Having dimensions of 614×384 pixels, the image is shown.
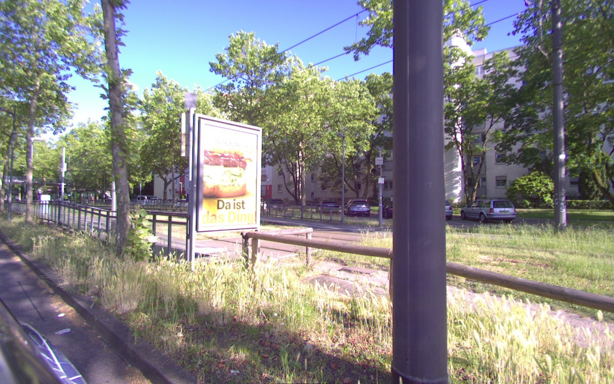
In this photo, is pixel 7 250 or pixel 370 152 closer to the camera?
pixel 7 250

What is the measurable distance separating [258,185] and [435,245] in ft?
19.1

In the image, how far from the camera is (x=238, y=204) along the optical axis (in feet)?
19.3

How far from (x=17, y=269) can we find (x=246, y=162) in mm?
5326

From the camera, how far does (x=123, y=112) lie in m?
5.47

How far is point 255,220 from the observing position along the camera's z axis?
6182 millimetres

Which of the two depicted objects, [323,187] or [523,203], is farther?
[323,187]

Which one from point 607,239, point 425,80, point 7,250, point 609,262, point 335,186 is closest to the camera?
point 425,80

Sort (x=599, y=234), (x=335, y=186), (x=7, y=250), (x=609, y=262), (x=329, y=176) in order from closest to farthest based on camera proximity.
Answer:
(x=609, y=262) → (x=7, y=250) → (x=599, y=234) → (x=329, y=176) → (x=335, y=186)

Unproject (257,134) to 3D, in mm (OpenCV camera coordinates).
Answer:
(-886, -1076, 6276)

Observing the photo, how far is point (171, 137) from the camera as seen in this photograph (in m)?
31.0

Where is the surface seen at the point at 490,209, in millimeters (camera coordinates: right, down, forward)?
(11298, 1088, 19123)

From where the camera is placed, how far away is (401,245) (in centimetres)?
865

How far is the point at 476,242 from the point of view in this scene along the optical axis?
9888mm

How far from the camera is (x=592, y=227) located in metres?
10.7

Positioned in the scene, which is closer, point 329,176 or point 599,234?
point 599,234

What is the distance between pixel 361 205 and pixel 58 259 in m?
21.5

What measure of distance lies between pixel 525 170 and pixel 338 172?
71.6ft

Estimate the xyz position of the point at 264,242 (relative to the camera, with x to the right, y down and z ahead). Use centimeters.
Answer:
(-118, 155, 990)

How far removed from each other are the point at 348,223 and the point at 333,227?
1420 mm

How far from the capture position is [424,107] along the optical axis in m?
1.92

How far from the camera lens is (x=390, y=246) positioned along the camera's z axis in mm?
8591

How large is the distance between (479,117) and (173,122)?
30287 millimetres
